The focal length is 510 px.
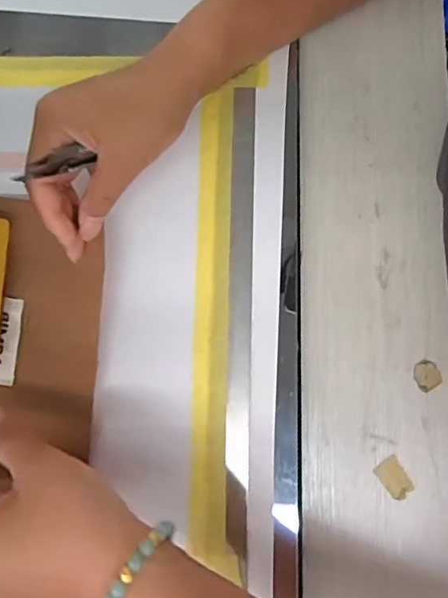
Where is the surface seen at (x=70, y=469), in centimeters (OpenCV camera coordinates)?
(-8.1, 8.7, 30.8)

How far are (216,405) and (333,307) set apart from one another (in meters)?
0.104

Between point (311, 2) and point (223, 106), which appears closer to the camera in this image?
point (311, 2)

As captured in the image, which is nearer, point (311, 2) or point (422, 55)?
point (311, 2)

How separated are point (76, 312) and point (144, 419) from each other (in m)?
0.086

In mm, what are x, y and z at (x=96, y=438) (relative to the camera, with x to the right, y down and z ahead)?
(-80, 84, 364)

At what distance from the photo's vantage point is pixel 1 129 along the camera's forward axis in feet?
1.247

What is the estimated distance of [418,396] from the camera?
1.160 ft

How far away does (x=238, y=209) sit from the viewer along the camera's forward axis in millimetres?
351

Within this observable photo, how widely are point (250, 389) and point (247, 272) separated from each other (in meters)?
0.080

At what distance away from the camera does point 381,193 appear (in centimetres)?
35.4

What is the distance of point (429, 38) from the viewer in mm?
343

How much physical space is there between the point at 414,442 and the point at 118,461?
0.644ft

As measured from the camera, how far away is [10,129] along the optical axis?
0.378 metres

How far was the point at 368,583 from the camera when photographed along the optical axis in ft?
1.186

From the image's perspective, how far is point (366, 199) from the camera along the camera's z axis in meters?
0.357

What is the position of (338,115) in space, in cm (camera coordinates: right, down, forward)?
(8.8, -14.1, 35.6)

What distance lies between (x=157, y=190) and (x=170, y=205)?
0.014 m

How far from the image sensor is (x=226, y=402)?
0.362 metres
